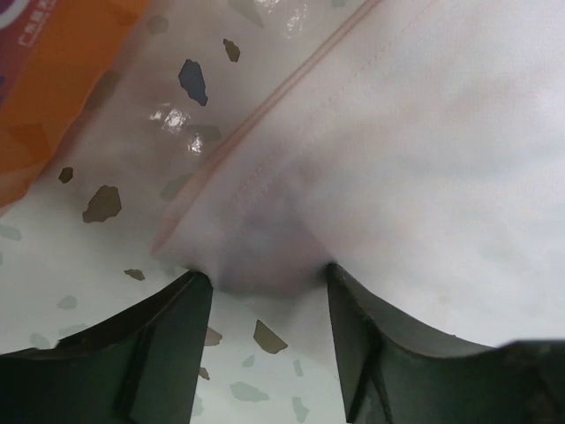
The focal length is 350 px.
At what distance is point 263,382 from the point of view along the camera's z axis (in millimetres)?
173

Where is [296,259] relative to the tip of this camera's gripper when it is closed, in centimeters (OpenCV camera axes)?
(1.2, -0.5, 0.1)

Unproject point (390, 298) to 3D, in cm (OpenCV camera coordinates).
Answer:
(4.7, 3.8, 15.7)

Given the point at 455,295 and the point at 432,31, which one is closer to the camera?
the point at 432,31

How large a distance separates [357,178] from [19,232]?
144mm

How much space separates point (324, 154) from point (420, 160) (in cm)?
3.8

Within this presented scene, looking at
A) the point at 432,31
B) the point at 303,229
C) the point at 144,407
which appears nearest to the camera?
the point at 144,407

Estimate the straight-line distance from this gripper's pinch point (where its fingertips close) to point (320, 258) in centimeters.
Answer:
2.3

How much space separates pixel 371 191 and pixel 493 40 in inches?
2.68

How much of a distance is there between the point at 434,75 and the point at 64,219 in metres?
0.16

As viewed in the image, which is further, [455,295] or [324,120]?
[455,295]

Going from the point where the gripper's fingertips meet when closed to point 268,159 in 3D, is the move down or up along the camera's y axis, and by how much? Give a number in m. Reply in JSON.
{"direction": "up", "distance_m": 0.046}

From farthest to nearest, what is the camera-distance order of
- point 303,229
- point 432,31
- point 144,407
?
point 303,229 > point 432,31 > point 144,407

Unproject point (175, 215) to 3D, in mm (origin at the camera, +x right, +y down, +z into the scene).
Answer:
(-47, 0, 142)

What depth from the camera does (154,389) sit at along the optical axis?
8.1 centimetres

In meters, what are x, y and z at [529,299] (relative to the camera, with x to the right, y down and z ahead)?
(0.112, 0.039, 0.158)

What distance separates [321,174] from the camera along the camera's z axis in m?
0.14

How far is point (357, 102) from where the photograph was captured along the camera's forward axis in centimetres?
12.8

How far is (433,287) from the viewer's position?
15.5 cm

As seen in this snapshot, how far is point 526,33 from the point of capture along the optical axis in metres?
0.12

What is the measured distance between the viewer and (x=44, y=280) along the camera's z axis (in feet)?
0.50

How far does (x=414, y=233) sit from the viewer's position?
5.75 inches

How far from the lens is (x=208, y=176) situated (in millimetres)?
137

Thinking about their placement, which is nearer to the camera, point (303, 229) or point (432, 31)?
point (432, 31)

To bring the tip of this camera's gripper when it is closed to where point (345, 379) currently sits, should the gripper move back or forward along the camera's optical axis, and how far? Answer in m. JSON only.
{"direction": "back", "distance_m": 0.040}

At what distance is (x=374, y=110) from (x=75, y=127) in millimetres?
114

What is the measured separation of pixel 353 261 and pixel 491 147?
0.07 m
